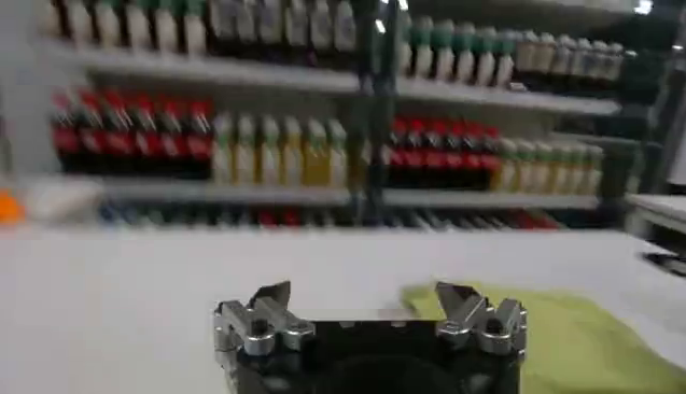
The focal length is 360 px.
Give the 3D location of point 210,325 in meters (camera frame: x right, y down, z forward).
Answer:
(-0.141, 0.137, 0.376)

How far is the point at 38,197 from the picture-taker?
701 mm

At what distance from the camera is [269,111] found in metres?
1.367

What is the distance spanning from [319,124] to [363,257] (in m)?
0.733

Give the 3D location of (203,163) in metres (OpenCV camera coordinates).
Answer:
(-0.432, -0.104, 1.097)

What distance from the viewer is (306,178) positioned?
3.813 feet

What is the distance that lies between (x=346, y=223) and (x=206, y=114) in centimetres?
55.7

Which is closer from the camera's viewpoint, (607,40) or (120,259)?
(120,259)

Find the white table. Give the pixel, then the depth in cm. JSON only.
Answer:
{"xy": [117, 300], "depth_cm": 40.1}

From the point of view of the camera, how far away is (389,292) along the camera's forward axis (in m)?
0.474

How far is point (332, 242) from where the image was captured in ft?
1.998

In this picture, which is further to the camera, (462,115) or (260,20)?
(462,115)

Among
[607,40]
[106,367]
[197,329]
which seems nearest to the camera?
[106,367]

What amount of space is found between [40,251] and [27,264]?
0.037m

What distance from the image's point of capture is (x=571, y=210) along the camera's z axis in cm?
149.6

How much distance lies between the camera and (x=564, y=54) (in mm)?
1239

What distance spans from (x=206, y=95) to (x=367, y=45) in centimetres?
63.8

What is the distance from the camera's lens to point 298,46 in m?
1.087
